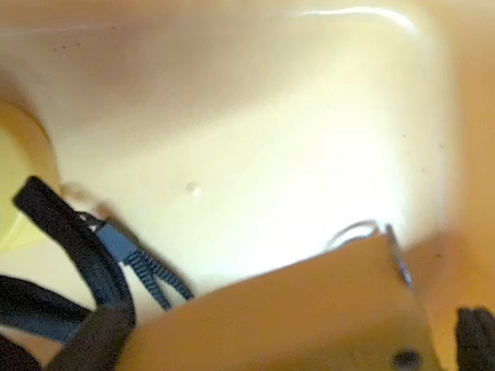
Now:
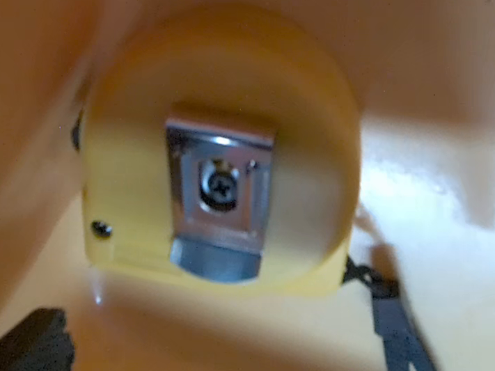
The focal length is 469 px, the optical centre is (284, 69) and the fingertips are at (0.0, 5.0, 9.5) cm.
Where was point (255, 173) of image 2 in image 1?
out of view
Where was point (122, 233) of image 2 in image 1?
out of view
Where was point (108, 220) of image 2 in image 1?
out of view
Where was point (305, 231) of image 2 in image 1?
[9, 189]
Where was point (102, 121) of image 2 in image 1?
out of view
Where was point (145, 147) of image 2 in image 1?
out of view
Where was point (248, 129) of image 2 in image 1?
out of view
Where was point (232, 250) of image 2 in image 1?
out of view
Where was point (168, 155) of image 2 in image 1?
out of view
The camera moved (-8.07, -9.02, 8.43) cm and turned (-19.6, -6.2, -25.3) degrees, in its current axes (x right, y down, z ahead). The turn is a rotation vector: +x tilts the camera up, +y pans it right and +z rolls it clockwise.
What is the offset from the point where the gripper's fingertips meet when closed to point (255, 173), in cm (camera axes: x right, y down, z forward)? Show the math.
Match in image 1: out of view, so can't triangulate
Depth by eye ≈ 8.4 cm
Right of the camera = (x − centre x) × depth ÷ focal length = (255 − 284) × 8.4 ÷ 469 = -0.5 cm
Down from the camera = (y − centre y) × depth ÷ focal length = (173 − 69) × 8.4 ÷ 469 = 1.9 cm
From the fingertips = (right, down, depth) − fingertips = (-0.5, 1.9, 8.4) − (0.0, 5.0, 9.5) = (-0.5, -3.1, -1.1) cm
Would closing now pinch that exact spot? no
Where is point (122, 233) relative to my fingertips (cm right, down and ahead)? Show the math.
Match in image 1: out of view, so can't triangulate
Depth by eye ≈ 9.7 cm
Right of the camera ≈ -3.4 cm
Down from the camera ≈ 3.2 cm
From the fingertips = (right, down, depth) − fingertips = (-3.4, 3.2, 9.7) − (0.0, 5.0, 9.5) = (-3.4, -1.8, 0.2) cm
Would closing now pinch that exact spot? maybe
